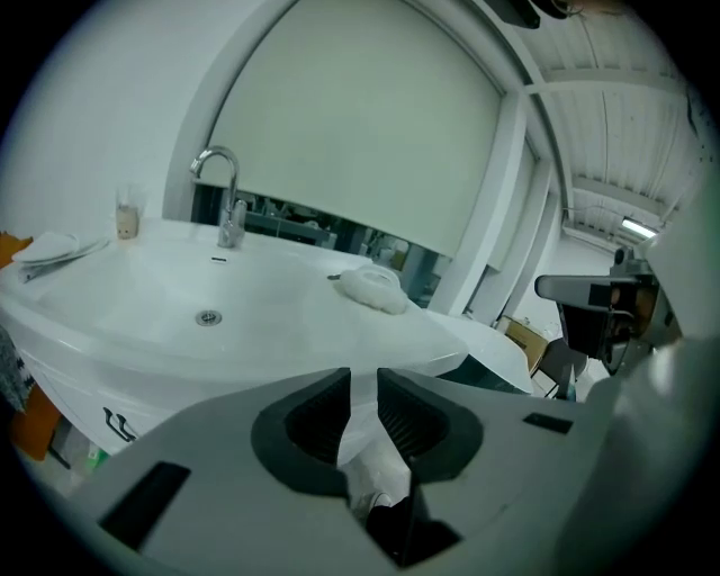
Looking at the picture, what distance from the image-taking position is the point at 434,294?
50.75 inches

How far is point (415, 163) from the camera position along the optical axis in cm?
74.9

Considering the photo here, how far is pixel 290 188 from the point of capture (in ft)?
1.979

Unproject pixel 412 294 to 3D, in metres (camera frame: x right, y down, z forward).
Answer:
(0.491, 0.077, 1.598)

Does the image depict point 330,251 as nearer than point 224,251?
No

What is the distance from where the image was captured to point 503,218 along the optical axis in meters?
1.005

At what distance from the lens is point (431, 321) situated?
1.265 feet

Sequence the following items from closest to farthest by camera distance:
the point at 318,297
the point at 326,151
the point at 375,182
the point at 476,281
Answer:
the point at 318,297
the point at 326,151
the point at 375,182
the point at 476,281

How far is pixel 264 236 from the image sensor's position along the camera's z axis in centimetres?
49.6

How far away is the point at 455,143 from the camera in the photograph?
769 mm

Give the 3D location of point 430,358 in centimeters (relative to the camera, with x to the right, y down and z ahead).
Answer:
(10.0, 10.5, 22.5)

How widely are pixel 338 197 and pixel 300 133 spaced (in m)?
0.311

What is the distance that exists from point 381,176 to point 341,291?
2.084 feet

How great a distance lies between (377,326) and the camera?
312 mm

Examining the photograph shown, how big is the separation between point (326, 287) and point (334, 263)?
16.5 cm

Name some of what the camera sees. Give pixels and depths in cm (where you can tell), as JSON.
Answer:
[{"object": "chrome tap", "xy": [232, 203], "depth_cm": 36.0}, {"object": "pale blind", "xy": [361, 125]}, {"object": "white bench", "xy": [101, 336]}, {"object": "drain", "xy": [208, 317], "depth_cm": 32.9}]

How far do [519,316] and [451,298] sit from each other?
6.798ft

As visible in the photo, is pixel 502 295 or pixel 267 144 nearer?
pixel 267 144
